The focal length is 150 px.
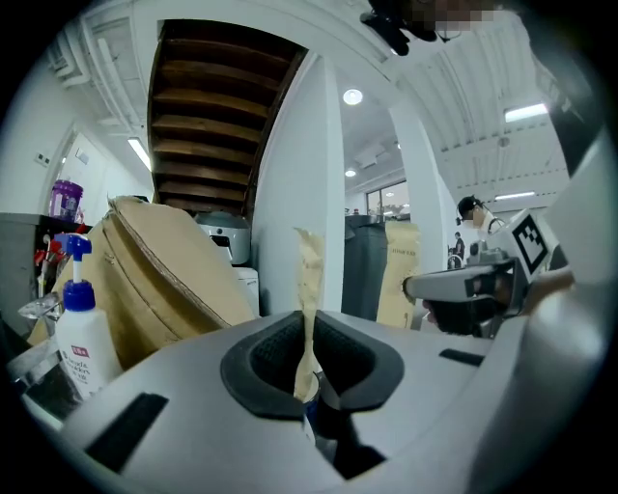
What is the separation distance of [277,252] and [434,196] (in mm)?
1224

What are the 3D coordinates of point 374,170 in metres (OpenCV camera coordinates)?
(2.633, -2.864, 5.079)

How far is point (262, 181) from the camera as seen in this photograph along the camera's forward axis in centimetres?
183.6

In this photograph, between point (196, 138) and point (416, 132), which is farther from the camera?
point (196, 138)

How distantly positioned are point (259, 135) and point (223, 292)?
5.382ft

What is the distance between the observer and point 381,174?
16.052 ft

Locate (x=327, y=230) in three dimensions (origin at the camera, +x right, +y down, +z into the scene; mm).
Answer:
(79, -49, 551)

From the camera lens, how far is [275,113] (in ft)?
3.654

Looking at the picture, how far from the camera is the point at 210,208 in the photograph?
176.3cm

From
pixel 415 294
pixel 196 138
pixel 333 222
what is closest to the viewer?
pixel 415 294

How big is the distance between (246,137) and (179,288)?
1.637 meters

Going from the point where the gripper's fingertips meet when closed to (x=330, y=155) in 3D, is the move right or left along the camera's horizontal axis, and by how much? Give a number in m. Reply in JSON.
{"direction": "right", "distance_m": 0.095}

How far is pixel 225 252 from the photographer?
3.316 feet

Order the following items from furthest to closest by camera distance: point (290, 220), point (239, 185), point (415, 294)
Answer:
1. point (239, 185)
2. point (290, 220)
3. point (415, 294)

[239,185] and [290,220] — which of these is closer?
[290,220]

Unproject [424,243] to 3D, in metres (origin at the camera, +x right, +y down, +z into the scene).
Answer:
(0.858, 0.006, 0.897)

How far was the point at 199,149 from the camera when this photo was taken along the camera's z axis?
1161 millimetres

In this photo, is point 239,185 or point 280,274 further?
point 239,185

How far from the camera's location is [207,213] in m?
1.018

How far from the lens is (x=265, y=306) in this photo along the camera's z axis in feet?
4.143

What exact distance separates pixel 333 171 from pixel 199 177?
1.636 m

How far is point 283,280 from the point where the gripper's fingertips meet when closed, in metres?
0.826

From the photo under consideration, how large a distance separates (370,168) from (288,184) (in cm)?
560.8

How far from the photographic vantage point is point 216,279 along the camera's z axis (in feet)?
0.777

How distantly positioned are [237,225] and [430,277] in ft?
4.006

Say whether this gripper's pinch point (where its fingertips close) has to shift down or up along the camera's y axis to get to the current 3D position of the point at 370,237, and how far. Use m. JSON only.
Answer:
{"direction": "up", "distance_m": 0.081}

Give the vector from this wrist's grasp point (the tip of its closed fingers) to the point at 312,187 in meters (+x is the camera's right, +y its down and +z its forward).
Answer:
(0.017, -0.318, 0.558)
